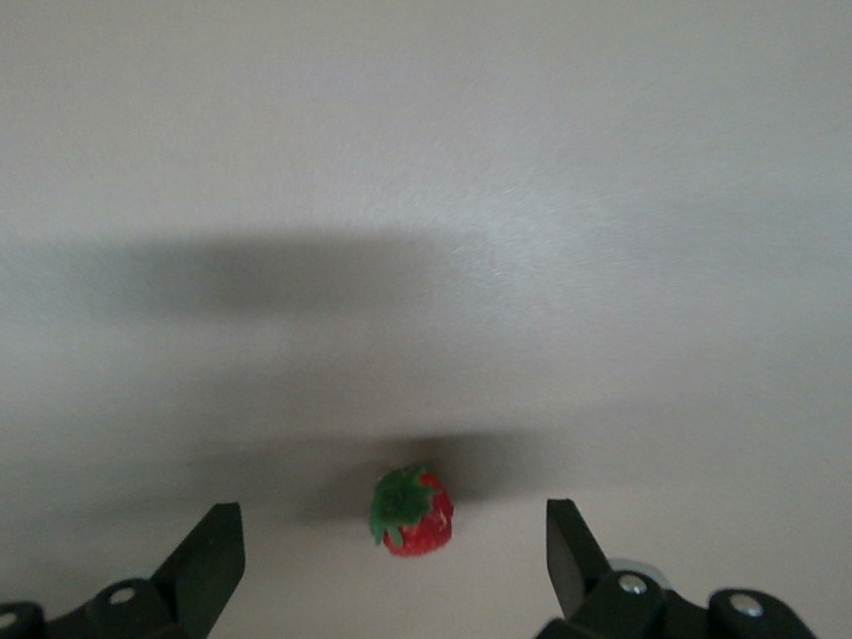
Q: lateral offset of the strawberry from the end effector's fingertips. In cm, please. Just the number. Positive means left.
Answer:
-0.5
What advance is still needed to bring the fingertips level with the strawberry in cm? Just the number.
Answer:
2.5
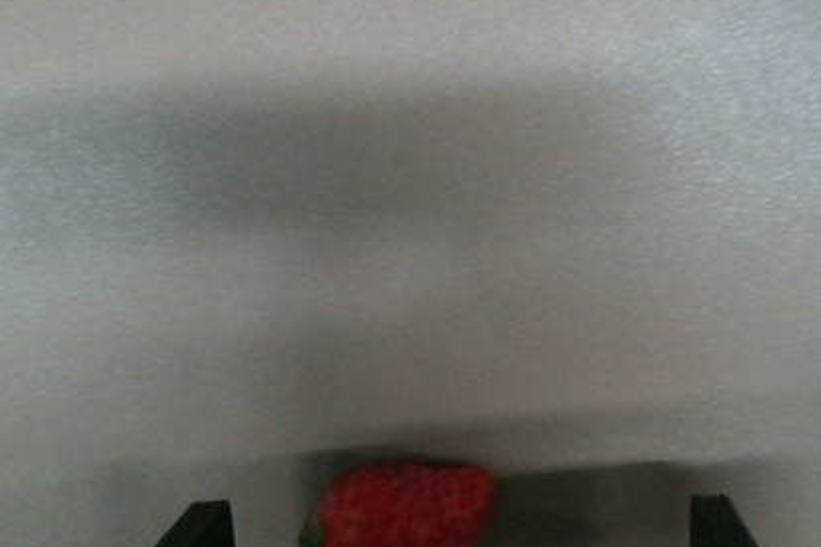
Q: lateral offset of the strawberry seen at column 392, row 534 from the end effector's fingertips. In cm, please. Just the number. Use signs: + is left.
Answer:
1.2
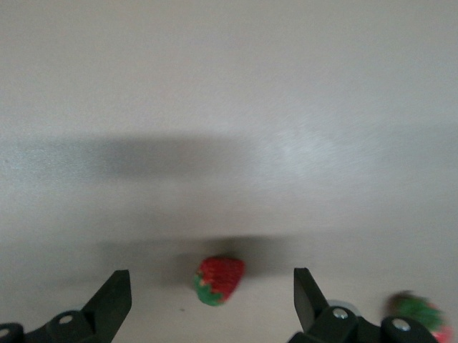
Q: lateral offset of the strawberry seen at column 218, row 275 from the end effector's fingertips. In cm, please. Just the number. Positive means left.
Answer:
-0.3
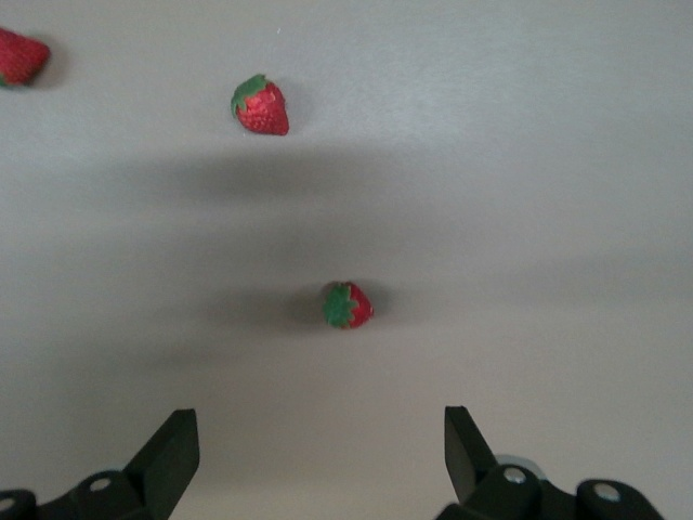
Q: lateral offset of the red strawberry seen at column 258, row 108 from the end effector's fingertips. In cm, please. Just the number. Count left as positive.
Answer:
4.1
